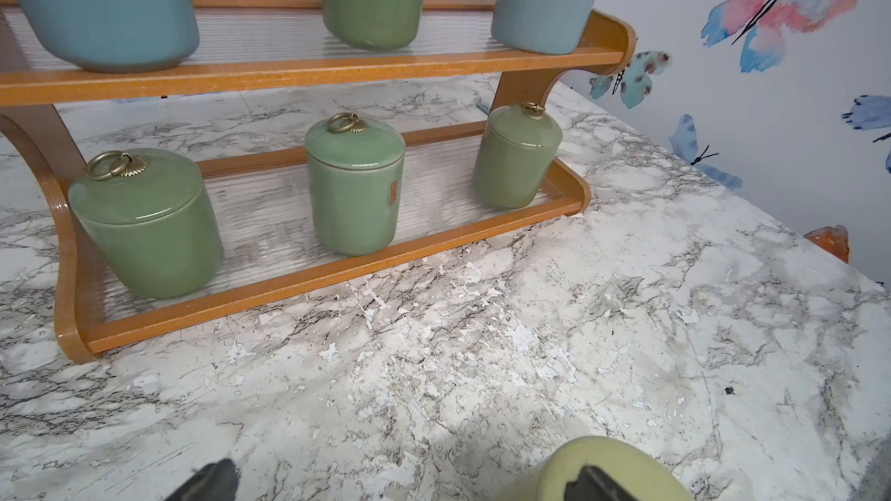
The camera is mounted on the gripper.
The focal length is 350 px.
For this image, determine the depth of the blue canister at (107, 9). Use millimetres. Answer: The depth is 163 millimetres.
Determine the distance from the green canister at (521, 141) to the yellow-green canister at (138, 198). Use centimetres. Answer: That's roughly 30.9 centimetres.
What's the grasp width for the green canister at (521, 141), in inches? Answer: roughly 2.8 inches
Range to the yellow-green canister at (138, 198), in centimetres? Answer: Estimated at 21.7 centimetres.
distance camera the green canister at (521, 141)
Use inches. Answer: The depth is 13.2 inches.
